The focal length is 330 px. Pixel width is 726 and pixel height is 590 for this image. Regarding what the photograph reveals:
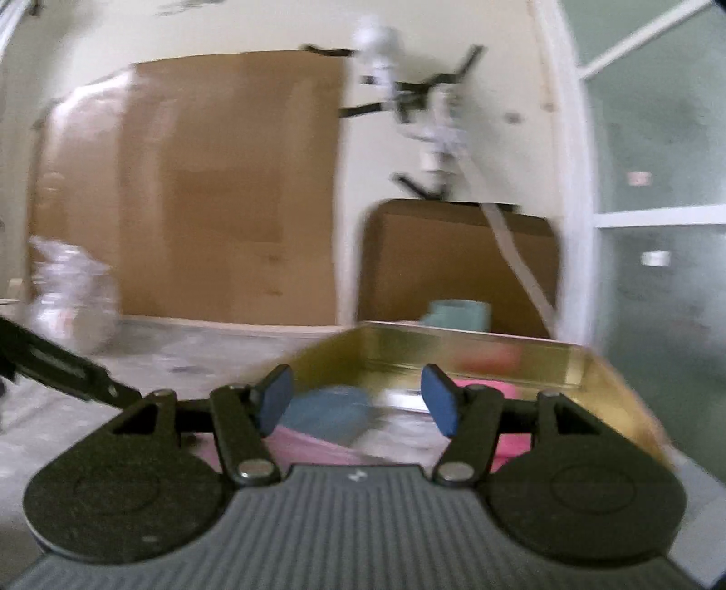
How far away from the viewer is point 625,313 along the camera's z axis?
0.372 metres

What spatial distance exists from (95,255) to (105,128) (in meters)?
0.254

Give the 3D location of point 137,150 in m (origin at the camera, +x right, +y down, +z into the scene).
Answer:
(-0.392, -0.248, 0.480)

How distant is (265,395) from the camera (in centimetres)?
9.6

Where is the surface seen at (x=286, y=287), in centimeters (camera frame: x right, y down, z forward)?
(-10.8, 0.1, 53.8)

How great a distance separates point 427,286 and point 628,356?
0.338 meters

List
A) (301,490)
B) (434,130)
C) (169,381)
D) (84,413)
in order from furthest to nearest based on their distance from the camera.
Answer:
1. (434,130)
2. (169,381)
3. (84,413)
4. (301,490)

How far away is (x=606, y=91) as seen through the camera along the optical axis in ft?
1.172

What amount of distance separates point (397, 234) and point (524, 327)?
0.271 m

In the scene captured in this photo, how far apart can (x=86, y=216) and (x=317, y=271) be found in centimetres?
48.7

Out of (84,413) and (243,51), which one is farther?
(243,51)

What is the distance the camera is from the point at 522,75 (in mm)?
495

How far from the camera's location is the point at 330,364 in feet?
1.239

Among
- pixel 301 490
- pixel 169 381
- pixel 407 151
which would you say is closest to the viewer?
pixel 301 490

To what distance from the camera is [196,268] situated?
527mm

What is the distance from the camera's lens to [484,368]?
1.335ft

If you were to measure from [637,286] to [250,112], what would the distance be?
654 mm

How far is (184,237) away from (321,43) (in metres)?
0.420

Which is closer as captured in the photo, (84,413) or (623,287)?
(84,413)

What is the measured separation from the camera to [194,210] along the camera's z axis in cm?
50.8

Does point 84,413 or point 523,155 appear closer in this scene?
point 84,413

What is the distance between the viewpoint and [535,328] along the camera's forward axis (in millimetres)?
518

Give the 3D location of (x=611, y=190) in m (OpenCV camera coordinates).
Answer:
(0.406, -0.151, 0.395)
